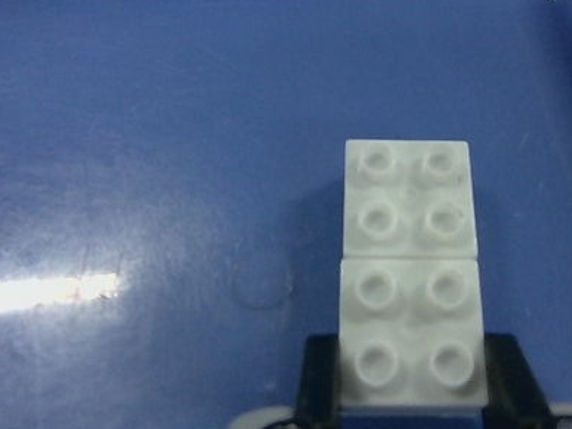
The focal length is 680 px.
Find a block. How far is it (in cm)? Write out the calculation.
Position in the image: (407, 187)
Endpoints: (345, 199), (472, 199)
Apparent span = 472 − 345 = 127 px
Physical span ≈ 3.1 cm
Depth = focal length × physical span / apparent span = 680 × 3.1 / 127 = 16.6 cm
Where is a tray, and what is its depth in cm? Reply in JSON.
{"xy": [145, 45], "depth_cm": 21.6}
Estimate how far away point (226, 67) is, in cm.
21.2
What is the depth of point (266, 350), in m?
0.166
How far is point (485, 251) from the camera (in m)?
0.181
